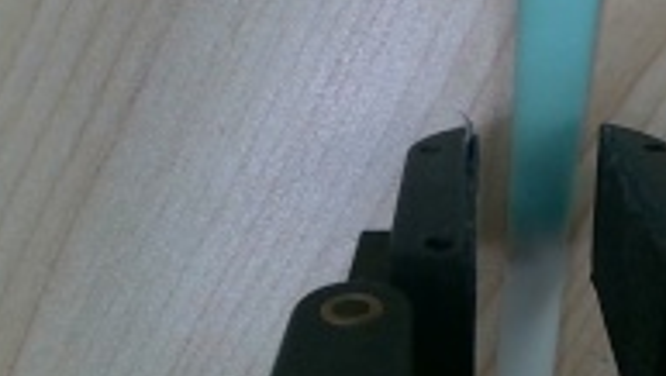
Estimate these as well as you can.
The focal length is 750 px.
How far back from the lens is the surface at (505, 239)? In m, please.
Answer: about 0.099 m
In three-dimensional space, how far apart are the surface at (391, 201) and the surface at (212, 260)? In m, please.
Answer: about 0.032 m
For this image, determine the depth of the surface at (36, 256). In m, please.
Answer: about 0.137 m
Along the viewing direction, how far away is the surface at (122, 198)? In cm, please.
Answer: about 13.1 cm
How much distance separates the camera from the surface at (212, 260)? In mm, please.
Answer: about 129 mm
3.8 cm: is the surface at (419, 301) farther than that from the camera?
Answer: yes
